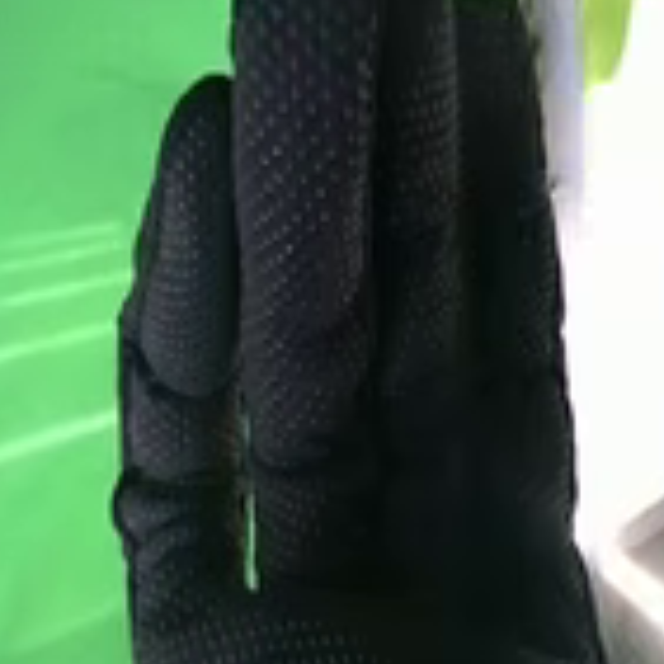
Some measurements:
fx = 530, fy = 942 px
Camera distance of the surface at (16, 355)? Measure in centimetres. Around 99.8 centimetres.
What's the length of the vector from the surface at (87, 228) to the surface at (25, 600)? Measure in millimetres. Around 442 millimetres.
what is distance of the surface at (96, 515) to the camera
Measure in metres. Around 1.111 metres.
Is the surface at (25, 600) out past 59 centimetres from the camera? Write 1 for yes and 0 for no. 1
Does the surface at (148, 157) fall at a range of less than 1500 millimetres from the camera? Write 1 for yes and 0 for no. 1
